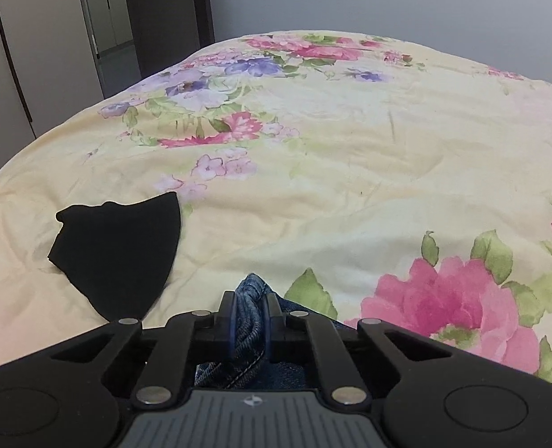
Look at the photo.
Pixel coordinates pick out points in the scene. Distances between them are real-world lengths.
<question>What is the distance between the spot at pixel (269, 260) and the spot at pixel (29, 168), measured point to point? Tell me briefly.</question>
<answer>About 314 millimetres apart.</answer>
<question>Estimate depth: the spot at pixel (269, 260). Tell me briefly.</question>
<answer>Maybe 229 millimetres.</answer>
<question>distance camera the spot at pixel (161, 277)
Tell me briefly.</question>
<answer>Approximately 224 millimetres.</answer>
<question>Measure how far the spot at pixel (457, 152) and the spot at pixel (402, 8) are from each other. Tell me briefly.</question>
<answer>Close to 1618 millimetres.</answer>
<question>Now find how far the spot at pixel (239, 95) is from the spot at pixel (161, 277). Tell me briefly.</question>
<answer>Best guess: 295 millimetres.</answer>
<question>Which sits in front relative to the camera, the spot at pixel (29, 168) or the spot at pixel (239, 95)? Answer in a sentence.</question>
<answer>The closer one is the spot at pixel (29, 168).</answer>
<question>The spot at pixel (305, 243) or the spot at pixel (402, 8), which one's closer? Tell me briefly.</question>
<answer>the spot at pixel (305, 243)</answer>
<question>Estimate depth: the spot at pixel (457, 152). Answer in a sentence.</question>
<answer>It's 324 millimetres away.</answer>
